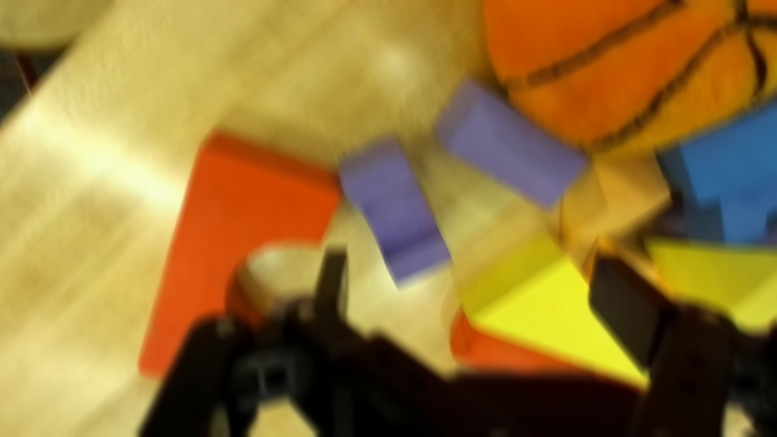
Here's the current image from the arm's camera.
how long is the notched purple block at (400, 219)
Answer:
Approximately 8.1 centimetres
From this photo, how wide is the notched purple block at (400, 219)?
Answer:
Approximately 3.6 centimetres
